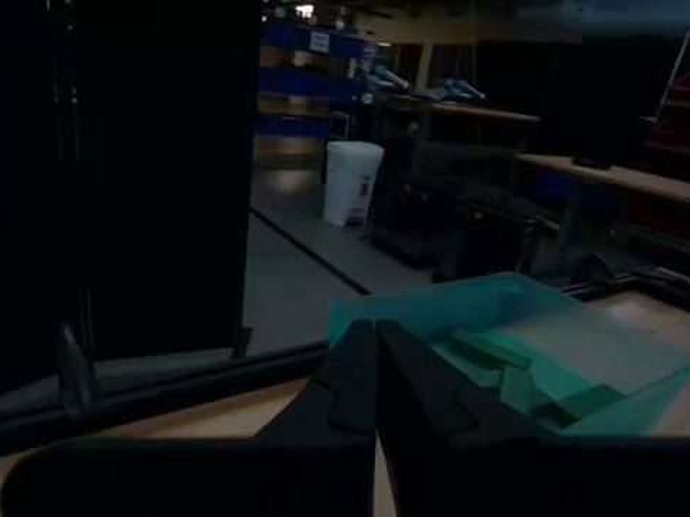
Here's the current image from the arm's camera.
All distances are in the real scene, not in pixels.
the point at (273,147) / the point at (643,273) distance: 439 centimeters
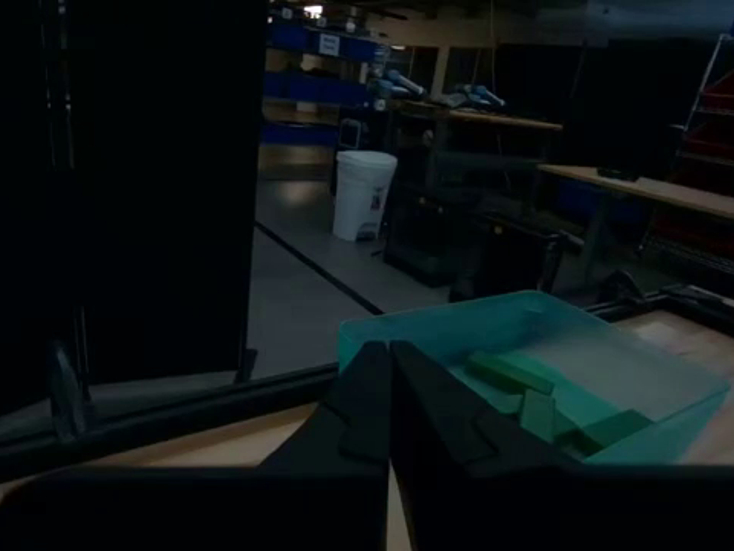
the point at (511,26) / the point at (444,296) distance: 371 centimeters
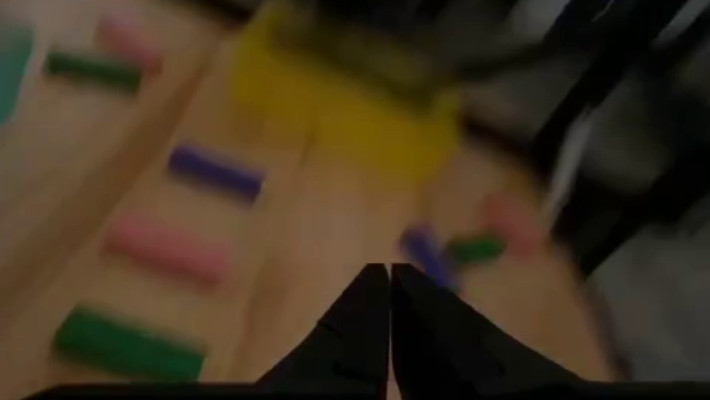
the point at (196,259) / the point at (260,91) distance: 24 centimeters
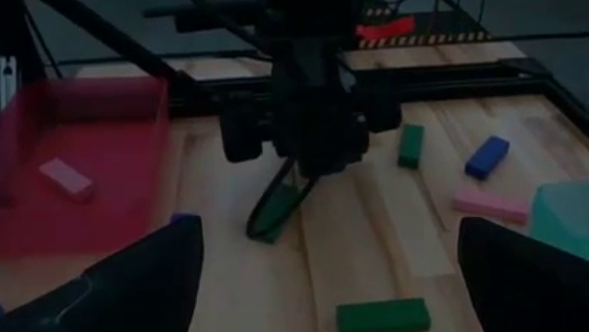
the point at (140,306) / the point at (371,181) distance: 49 centimeters
